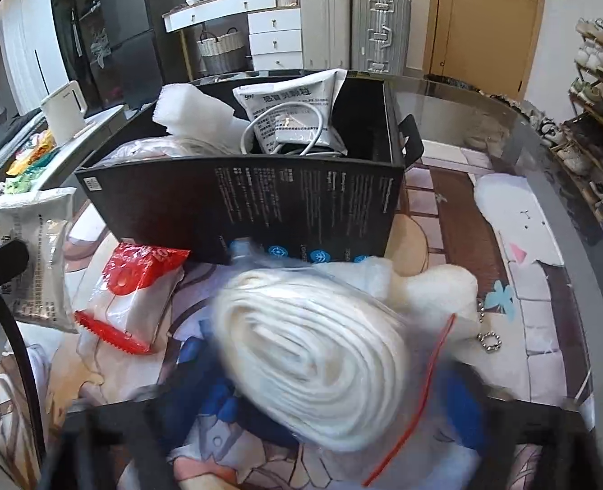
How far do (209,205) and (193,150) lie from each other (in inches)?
1.49

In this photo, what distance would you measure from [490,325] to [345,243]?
0.094 metres

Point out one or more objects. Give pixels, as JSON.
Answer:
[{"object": "bagged white rope coil", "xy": [323, 358]}]

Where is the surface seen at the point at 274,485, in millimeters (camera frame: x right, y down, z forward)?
(-14, 99, 83)

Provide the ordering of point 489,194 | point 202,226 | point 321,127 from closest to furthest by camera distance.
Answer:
point 202,226
point 321,127
point 489,194

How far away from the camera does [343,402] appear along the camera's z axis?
0.079 metres

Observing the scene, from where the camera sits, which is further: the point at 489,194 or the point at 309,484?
the point at 489,194

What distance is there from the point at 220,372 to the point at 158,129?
18.7 cm

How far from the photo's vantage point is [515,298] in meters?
0.130

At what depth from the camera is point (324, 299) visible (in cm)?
8.8

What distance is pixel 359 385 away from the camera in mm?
78

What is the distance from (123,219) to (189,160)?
0.078m

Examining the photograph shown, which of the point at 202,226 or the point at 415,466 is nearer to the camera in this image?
the point at 415,466

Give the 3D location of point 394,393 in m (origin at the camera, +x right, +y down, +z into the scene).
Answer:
(0.030, 0.048, 0.077)

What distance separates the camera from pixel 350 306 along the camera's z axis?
0.282 ft

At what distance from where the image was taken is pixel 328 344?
0.270ft

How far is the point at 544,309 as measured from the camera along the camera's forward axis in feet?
0.398

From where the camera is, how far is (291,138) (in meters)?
0.191
